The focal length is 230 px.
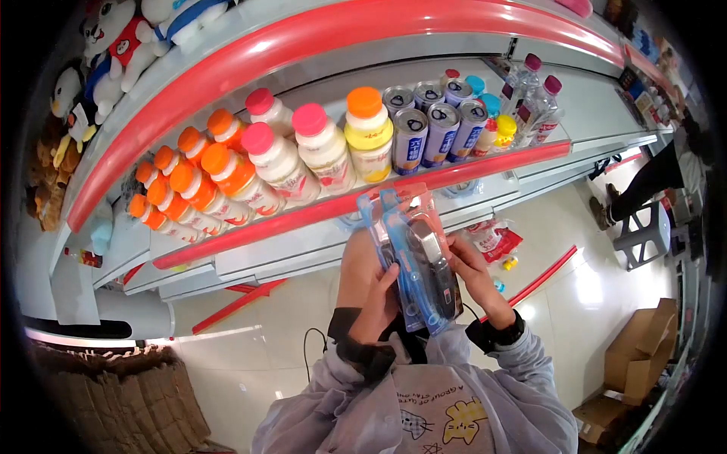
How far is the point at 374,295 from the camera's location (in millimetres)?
331

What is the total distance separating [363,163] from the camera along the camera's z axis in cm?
34.3

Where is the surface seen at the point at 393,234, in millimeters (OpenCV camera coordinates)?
(34, 15, 278)

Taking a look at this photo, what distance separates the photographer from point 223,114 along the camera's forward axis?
256 mm

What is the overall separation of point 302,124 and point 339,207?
0.284 meters

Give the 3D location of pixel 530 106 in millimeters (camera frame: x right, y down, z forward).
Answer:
(295, -207, 303)

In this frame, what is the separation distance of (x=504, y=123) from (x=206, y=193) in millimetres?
515

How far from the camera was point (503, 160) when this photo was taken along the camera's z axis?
0.447m

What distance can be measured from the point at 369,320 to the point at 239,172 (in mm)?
283

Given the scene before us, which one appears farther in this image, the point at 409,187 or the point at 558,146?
the point at 558,146

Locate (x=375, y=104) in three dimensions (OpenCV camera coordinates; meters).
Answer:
(0.011, -0.134, 0.242)

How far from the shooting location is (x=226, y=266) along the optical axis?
0.740 meters

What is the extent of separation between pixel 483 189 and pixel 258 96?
2.392ft

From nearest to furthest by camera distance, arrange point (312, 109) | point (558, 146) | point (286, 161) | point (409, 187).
point (312, 109) → point (286, 161) → point (409, 187) → point (558, 146)

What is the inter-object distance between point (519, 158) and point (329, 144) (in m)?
0.447

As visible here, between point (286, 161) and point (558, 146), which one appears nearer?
point (286, 161)

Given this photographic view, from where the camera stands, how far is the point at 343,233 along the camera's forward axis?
0.758 meters

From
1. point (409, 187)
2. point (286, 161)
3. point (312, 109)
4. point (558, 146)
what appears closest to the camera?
point (312, 109)

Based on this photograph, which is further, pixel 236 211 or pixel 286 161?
pixel 236 211

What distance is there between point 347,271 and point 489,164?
43.6cm

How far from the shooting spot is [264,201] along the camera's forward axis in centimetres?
35.8

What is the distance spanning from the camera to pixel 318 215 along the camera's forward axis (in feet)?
1.655

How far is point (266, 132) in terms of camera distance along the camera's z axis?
24.4cm
